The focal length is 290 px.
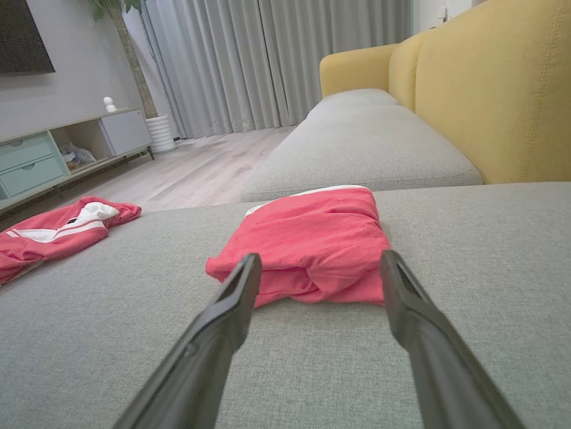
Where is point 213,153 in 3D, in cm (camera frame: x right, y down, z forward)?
(-69.3, -58.5, 300.1)

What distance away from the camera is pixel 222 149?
10.149 ft

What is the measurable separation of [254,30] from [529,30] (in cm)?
358.5

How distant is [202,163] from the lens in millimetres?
2680

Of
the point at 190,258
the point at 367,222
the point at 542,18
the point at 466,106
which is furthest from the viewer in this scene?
the point at 466,106

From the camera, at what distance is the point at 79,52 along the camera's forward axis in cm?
287.1

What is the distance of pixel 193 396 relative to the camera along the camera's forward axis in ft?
0.209

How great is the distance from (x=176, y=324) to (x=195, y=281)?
0.055 meters

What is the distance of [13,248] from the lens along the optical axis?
0.412 m

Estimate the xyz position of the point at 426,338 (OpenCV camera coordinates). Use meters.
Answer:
(0.036, 0.031, 0.069)

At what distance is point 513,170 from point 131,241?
2.213ft

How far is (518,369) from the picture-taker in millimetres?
159

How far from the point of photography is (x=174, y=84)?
12.928 feet

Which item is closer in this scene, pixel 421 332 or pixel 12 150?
pixel 421 332

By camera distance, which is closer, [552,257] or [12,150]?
[552,257]

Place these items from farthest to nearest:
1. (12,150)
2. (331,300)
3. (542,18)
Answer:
(12,150) > (542,18) > (331,300)

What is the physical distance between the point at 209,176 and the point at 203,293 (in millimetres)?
2062

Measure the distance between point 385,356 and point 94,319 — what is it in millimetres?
269

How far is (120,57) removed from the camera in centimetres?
333.2

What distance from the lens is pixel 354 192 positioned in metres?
0.321

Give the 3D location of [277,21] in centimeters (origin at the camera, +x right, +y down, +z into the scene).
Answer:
(-8.0, -212.6, 342.5)

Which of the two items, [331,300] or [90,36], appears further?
[90,36]

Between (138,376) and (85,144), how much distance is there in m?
3.043
